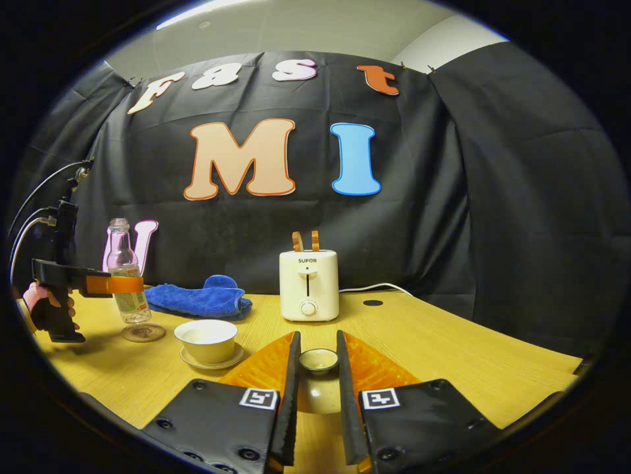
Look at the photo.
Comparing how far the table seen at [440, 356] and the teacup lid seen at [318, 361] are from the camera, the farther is the table.
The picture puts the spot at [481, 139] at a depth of 20.4 inches.
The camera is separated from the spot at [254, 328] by 15.1 inches.
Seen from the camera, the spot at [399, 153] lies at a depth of 26.9 inches.
